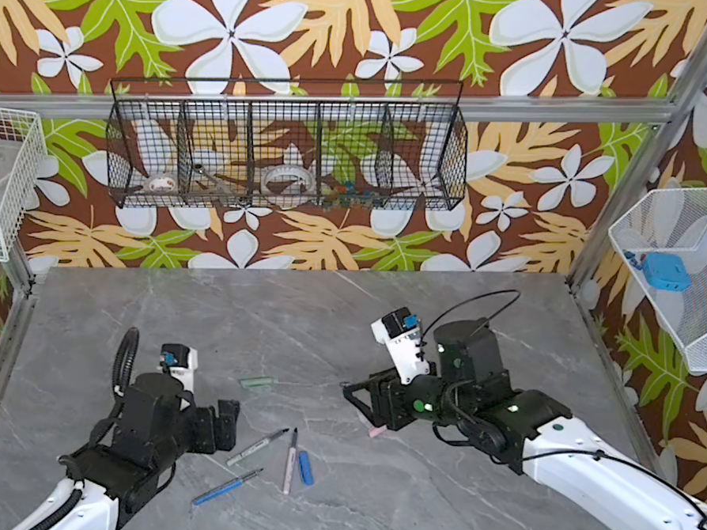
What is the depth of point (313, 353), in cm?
110.6
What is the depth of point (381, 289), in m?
1.227
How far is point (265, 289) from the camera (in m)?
1.237
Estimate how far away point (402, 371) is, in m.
0.735
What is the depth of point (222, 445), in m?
0.779
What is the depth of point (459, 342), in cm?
64.0
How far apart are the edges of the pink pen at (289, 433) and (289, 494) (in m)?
0.103
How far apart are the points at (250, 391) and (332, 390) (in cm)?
15.0
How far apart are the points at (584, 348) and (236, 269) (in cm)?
72.1
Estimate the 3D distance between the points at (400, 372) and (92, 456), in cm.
38.2
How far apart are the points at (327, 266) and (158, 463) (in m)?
0.698
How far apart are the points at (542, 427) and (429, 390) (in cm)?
15.3
